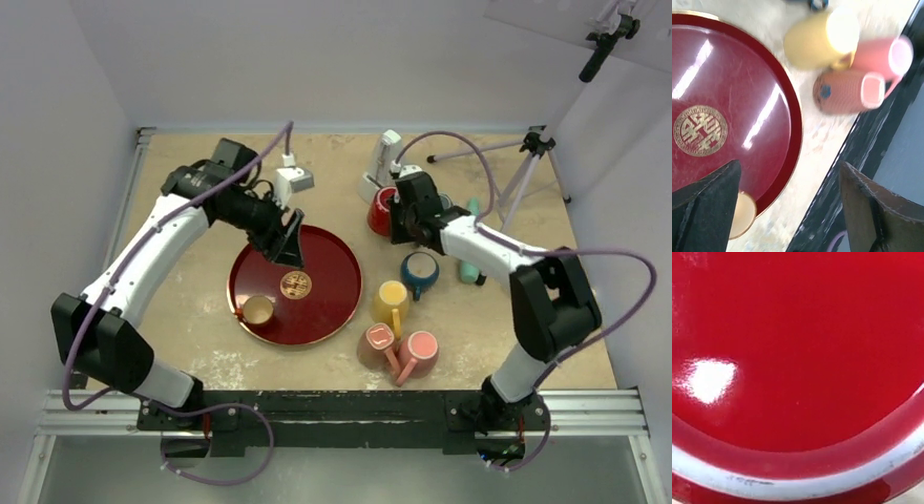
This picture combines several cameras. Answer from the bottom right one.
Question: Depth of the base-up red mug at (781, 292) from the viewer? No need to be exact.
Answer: 9 centimetres

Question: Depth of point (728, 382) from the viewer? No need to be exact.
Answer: 9 centimetres

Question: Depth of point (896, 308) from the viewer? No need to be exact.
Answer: 9 centimetres

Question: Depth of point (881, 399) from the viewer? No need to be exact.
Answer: 9 centimetres

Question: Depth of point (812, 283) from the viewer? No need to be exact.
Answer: 9 centimetres

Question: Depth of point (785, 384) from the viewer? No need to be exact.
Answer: 9 centimetres

